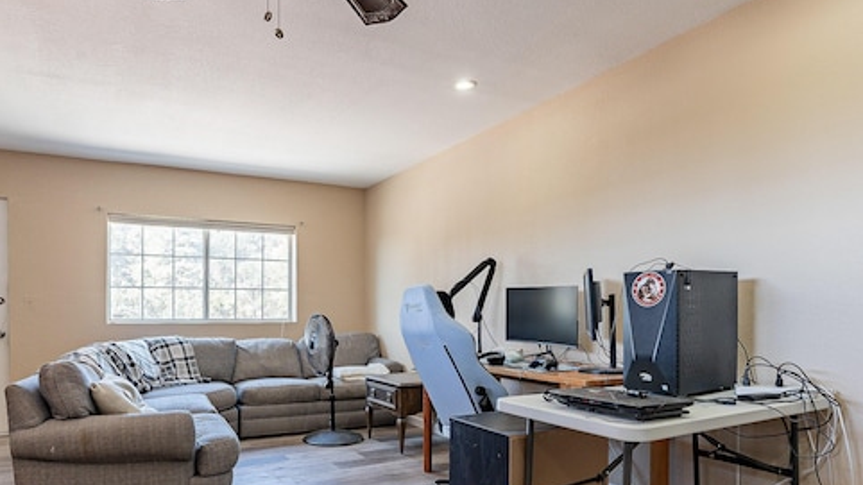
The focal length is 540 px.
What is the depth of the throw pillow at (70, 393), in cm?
257.0
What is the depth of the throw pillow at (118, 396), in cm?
266.0
